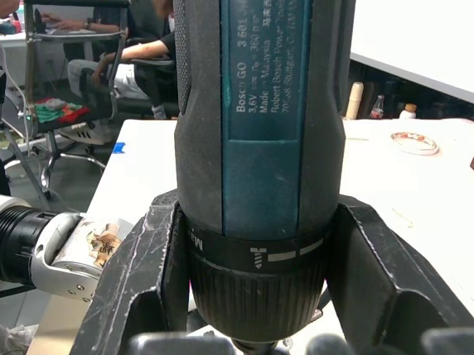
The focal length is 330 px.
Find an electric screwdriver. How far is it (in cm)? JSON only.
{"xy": [262, 66], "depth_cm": 5.8}
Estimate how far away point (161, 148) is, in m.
0.563
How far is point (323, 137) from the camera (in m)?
0.063
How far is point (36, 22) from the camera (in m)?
1.297
